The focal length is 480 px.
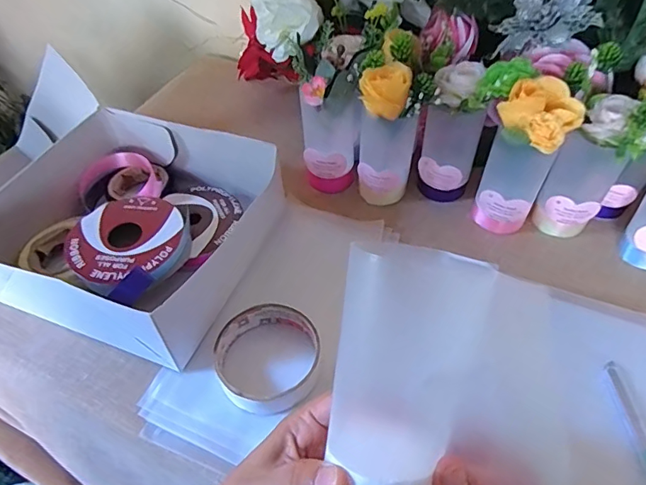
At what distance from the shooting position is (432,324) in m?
0.21

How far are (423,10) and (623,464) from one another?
41.8 cm

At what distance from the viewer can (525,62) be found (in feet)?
1.25

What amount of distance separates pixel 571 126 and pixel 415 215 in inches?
6.58

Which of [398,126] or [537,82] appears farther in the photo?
[398,126]

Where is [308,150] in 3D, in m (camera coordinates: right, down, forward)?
(-0.014, -0.092, 0.482)

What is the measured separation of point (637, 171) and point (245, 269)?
0.36m

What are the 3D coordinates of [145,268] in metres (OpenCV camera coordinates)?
(-0.147, 0.021, 0.395)

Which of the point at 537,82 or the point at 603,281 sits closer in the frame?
the point at 537,82

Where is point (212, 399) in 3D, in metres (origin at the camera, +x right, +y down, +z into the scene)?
(-0.082, 0.117, 0.356)

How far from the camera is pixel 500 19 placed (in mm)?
426

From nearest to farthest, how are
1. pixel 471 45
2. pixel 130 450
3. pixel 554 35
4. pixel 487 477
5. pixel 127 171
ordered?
1. pixel 487 477
2. pixel 130 450
3. pixel 554 35
4. pixel 471 45
5. pixel 127 171

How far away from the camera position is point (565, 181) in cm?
43.5

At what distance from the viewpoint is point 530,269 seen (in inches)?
17.31

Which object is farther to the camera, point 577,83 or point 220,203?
point 220,203

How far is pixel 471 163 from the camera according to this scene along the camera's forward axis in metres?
0.47

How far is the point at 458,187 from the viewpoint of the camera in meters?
0.48

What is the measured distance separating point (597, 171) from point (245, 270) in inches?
12.75

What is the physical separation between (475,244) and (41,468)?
1.972 ft

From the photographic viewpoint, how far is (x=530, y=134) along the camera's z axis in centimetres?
37.1

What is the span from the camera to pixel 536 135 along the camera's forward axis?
370 mm

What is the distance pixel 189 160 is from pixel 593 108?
14.88 inches

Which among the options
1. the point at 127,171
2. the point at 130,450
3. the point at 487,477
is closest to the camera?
the point at 487,477
